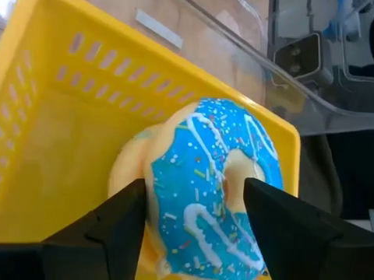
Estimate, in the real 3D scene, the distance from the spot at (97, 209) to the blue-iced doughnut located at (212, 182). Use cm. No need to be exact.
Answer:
4
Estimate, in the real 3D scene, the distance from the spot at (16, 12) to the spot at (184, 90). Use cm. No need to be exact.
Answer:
8
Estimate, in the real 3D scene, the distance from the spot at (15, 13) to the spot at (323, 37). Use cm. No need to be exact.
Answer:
23
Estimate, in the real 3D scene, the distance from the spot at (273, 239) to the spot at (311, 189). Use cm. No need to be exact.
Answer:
47
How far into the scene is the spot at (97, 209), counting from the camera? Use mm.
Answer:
74
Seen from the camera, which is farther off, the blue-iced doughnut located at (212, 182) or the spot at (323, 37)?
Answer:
spot at (323, 37)
